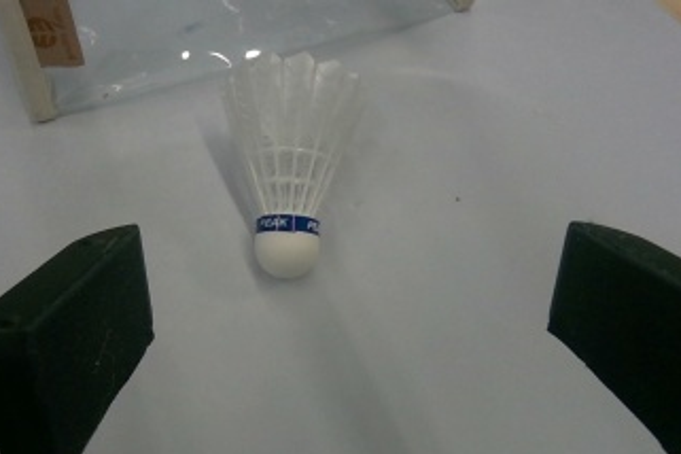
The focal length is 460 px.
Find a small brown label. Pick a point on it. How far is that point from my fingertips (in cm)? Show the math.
Where the fingertips would meet: at (354, 281), depth ≈ 11.2 cm
Small brown label: at (51, 45), depth ≈ 19.4 cm
Ahead = object depth - fingertip depth = 19.4 - 11.2 = 8.2 cm
Right of the fingertips ≈ -12.1 cm
Down from the fingertips ≈ -9.5 cm
Total distance = √(ahead² + right² + down²) = √(8.2² + (-12.1)² + (-9.5)²) = 17.4 cm
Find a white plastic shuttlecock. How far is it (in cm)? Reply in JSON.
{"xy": [291, 96], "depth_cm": 17.8}
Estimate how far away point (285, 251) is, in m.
0.178
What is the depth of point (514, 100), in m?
0.248
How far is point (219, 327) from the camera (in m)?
0.184
